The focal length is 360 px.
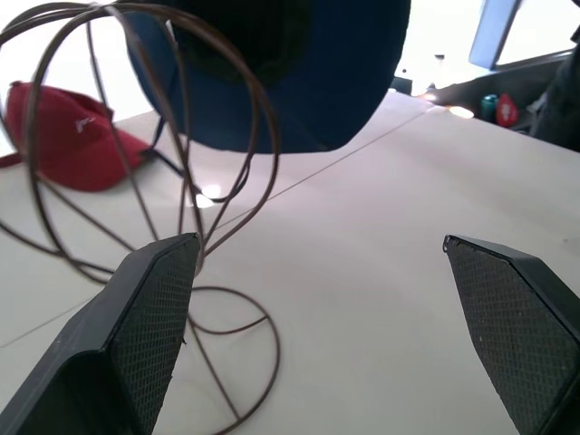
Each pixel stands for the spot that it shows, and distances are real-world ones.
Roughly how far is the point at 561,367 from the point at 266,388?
0.815ft

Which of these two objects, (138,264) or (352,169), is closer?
(138,264)

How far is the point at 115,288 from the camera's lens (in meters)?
0.068

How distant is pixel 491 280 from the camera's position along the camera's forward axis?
0.082 metres

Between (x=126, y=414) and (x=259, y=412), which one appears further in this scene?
(x=259, y=412)

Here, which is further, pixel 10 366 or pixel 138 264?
pixel 10 366

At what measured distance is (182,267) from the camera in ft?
0.290

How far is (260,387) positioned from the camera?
0.277 meters

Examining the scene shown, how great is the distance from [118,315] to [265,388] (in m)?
0.244

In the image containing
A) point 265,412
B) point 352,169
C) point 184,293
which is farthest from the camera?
point 352,169

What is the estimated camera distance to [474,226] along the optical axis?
43.5 centimetres

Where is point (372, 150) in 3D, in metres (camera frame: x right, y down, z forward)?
(0.135, -0.111, 0.582)

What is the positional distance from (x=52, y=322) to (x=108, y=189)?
199mm

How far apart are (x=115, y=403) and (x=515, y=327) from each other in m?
0.078

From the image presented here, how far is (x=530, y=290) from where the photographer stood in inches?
2.72

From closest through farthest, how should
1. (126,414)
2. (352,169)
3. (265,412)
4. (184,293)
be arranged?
(126,414) < (184,293) < (265,412) < (352,169)

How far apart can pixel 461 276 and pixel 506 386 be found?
2.9cm

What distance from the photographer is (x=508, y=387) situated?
7.5 cm

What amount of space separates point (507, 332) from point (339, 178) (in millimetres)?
443

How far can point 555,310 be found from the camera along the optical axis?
64mm

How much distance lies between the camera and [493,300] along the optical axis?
0.081m

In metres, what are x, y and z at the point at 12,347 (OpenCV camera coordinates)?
(-0.235, 0.109, 0.298)

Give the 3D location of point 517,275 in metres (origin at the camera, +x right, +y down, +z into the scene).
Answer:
(0.047, 0.012, 0.073)
